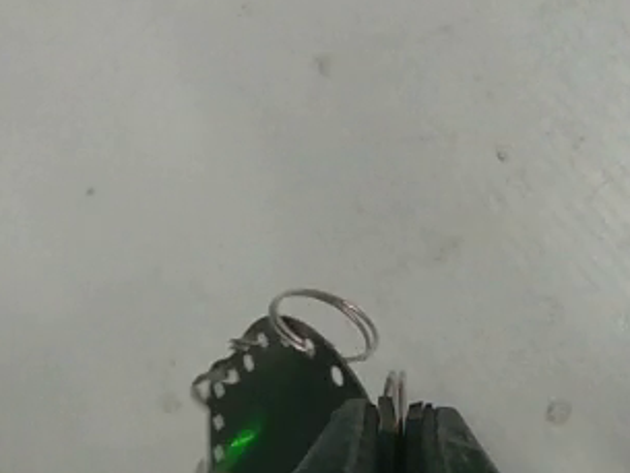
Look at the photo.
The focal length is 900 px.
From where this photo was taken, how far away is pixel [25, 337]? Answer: 331 mm
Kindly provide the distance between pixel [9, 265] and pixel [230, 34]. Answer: 118 mm
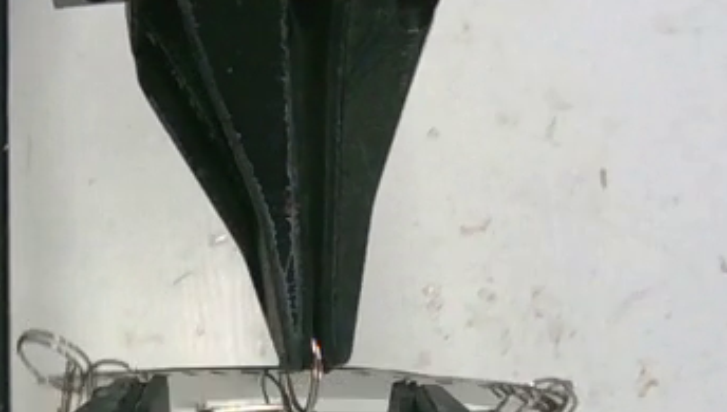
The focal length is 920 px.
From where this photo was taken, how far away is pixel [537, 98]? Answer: 578 mm
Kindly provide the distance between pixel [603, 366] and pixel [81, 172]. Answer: 311 mm
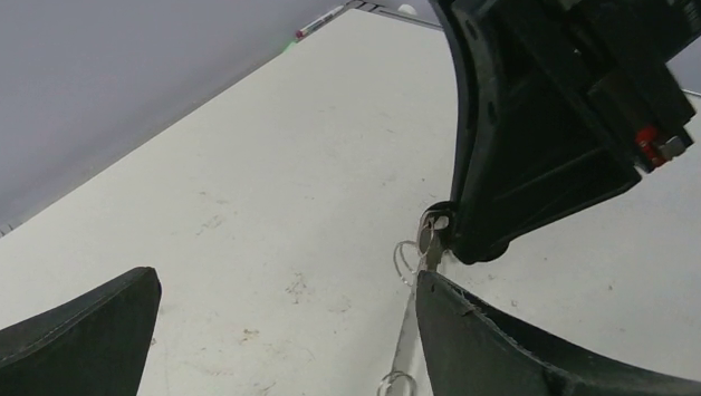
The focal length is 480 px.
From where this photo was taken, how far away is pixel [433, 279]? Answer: 136 mm
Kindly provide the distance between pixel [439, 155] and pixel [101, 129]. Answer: 470 mm
